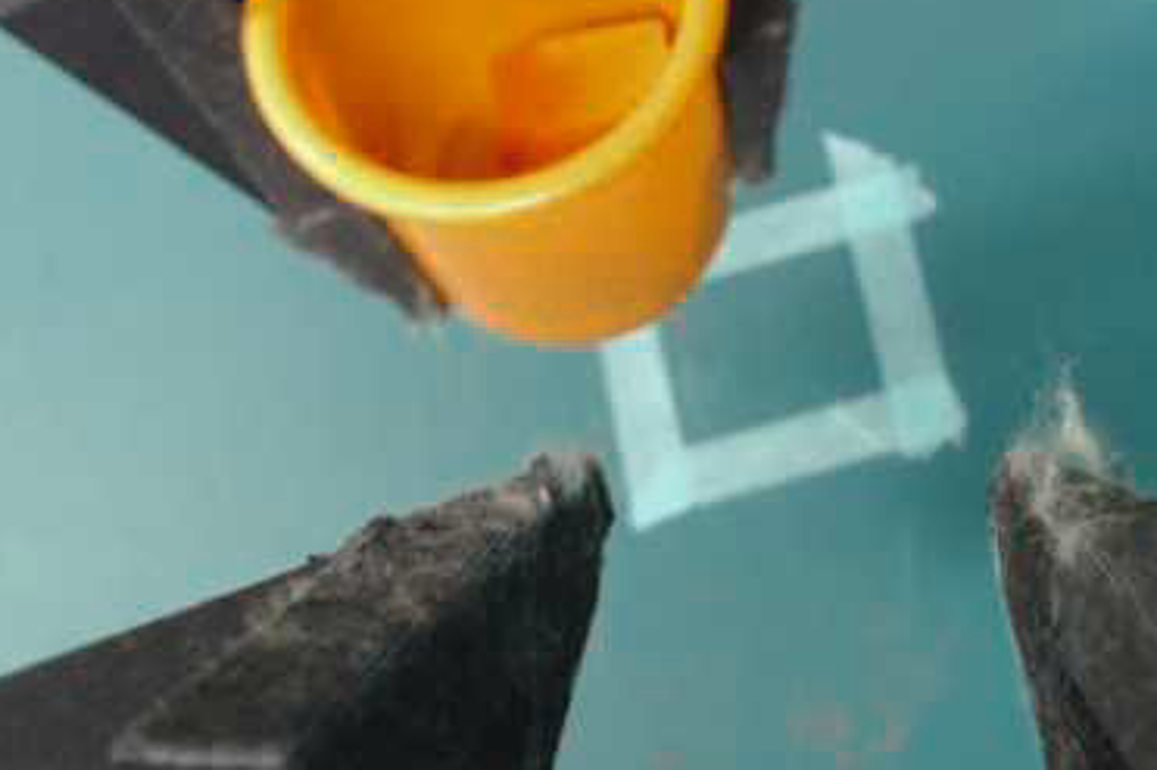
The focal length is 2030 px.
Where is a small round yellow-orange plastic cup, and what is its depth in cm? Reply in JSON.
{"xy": [484, 26], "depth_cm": 27.9}
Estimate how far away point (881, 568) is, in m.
0.383
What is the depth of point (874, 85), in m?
0.419
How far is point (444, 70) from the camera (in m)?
0.278
